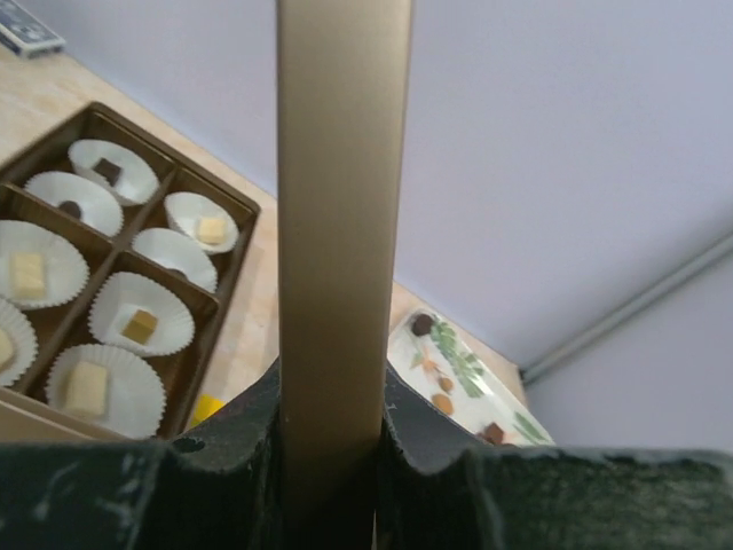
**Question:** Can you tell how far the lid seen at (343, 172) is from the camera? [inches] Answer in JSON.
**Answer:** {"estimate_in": 2.8}

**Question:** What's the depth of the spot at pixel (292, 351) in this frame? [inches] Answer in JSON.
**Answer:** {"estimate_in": 3.2}

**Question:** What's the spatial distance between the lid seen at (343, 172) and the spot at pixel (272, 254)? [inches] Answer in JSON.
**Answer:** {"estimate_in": 21.8}

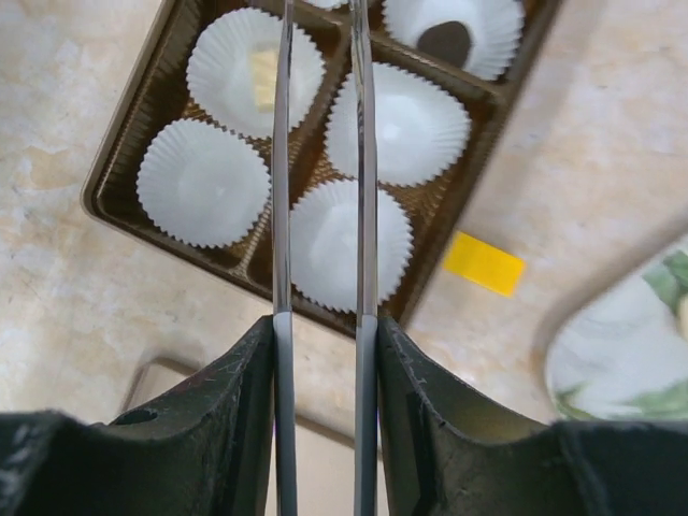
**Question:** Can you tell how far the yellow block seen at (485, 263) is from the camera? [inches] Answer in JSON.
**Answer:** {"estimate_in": 11.1}

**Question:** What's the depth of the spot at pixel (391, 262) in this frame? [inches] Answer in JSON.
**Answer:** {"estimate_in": 11.1}

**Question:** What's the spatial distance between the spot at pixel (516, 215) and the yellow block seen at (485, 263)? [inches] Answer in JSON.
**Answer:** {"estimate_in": 1.9}

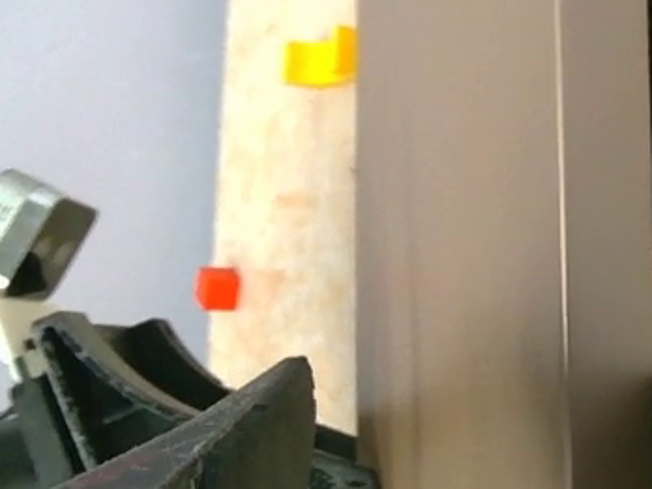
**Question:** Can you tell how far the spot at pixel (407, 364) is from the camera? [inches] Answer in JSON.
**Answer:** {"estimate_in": 9.5}

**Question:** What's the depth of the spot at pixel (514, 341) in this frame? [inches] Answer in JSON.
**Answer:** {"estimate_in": 5.7}

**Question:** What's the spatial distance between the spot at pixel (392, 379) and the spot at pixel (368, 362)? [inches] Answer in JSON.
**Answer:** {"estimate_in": 1.7}

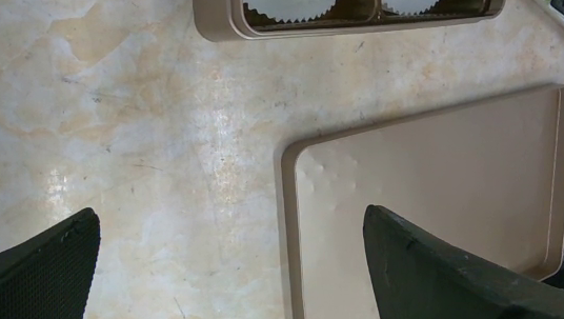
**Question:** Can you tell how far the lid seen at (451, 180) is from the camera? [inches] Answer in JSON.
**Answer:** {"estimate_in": 16.6}

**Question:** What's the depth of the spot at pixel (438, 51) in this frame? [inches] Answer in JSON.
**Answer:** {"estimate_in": 15.0}

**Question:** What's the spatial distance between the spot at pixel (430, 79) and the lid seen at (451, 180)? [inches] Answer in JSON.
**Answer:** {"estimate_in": 3.8}

